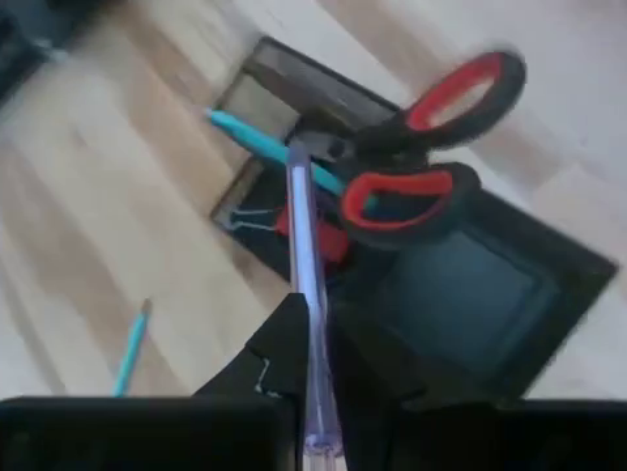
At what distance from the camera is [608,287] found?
256 millimetres

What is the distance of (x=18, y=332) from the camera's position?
34.3 centimetres

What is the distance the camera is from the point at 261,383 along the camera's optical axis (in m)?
0.061

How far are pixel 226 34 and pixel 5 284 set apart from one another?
0.290 meters

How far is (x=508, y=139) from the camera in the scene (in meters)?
0.278

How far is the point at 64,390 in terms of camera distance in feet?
1.069

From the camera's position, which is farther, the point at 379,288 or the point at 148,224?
the point at 148,224

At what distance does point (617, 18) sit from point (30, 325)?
0.479m

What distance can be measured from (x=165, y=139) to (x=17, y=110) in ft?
0.552

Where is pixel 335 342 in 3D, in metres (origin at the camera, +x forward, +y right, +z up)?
(0.089, 0.004, -0.022)

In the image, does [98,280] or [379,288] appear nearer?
[379,288]

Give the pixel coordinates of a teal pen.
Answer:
[247,131]

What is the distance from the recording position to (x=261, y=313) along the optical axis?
0.298 metres

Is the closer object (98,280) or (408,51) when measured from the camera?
(408,51)

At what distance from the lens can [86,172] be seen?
0.347m

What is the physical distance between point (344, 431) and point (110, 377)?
29.6cm

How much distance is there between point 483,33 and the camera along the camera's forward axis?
0.947 feet

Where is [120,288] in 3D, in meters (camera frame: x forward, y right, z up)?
(0.326, -0.155, -0.042)
